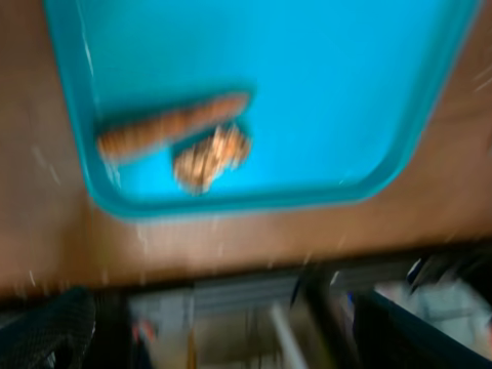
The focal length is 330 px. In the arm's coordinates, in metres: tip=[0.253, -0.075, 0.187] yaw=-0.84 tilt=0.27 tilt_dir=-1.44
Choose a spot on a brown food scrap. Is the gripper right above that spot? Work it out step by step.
Brown food scrap: pixel (216, 154)
Going straight down, the gripper lands at: (169, 85)
Offset right in the image ≈ 0.033 m
Offset up in the image ≈ -0.053 m
Image right, in the arm's axes = (cos(yaw), sin(yaw)) = (cos(-0.84), sin(-0.84)) = (0.667, -0.745)
Image up, in the arm's axes = (-sin(yaw), cos(yaw)) = (0.745, 0.667)
Move = offset right * image right + offset up * image up = 0.033 * (0.667, -0.745) + (-0.053) * (0.745, 0.667) = (-0.017, -0.060) m
New position = tip + move = (0.253, -0.075) + (-0.017, -0.060) = (0.236, -0.135) m
Length of the move = sqrt((-0.017)^2 + (-0.060)^2) = 0.062 m
Lined up (within 0.02 m)? 0.062 >= 0.02, so no
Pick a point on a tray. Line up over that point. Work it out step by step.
Tray: pixel (341, 63)
Going straight down, the gripper lands at: (169, 85)
Offset right in the image ≈ 0.140 m
Offset up in the image ≈ 0.011 m
Image right, in the arm's axes = (cos(yaw), sin(yaw)) = (cos(-0.84), sin(-0.84)) = (0.667, -0.745)
Image up, in the arm's axes = (-sin(yaw), cos(yaw)) = (0.745, 0.667)
Move = offset right * image right + offset up * image up = 0.140 * (0.667, -0.745) + 0.011 * (0.745, 0.667) = (0.102, -0.097) m
New position = tip + move = (0.253, -0.075) + (0.102, -0.097) = (0.355, -0.172) m
Length of the move = sqrt(0.102^2 + (-0.097)^2) = 0.141 m
Already lined up (within 0.02 m)? 0.141 >= 0.02, so no
